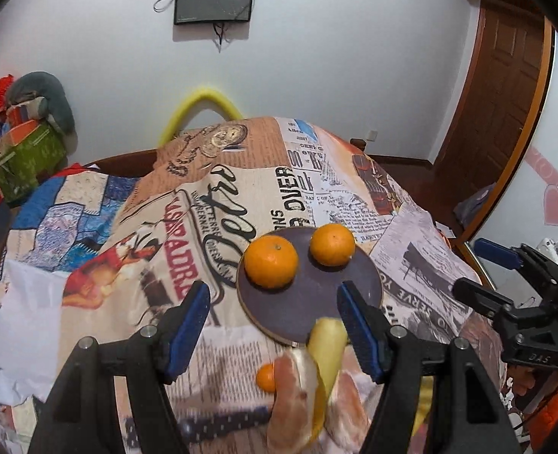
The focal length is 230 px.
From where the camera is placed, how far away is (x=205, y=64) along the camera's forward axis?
1.02 metres

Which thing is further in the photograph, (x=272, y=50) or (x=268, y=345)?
(x=272, y=50)

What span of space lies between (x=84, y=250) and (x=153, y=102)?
1.00 meters

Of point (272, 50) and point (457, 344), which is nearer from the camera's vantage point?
point (457, 344)

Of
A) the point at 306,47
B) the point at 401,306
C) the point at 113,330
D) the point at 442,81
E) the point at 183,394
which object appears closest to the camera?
the point at 183,394

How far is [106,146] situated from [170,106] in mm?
513

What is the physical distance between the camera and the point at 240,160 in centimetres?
49.2

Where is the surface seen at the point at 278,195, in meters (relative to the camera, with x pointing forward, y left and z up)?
(0.447, 0.002, 0.061)

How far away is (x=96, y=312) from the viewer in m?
0.23

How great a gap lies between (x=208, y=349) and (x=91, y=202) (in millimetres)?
706

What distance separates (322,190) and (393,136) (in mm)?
1683

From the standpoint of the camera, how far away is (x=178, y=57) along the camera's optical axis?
0.94 metres

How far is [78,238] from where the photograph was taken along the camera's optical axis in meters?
0.50

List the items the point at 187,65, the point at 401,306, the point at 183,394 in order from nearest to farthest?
1. the point at 183,394
2. the point at 401,306
3. the point at 187,65

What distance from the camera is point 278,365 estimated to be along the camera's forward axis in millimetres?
191

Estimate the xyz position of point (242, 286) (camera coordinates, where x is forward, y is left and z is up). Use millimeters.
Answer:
(278, 44, -73)

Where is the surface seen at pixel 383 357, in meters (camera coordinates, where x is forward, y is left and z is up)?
(0.064, -0.035, -0.044)

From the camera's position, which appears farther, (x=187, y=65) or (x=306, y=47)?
(x=306, y=47)

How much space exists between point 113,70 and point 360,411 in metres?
1.61

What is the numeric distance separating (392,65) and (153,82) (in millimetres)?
1590

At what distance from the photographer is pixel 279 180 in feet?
1.55

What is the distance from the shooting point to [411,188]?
1703mm

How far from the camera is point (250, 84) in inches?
46.68
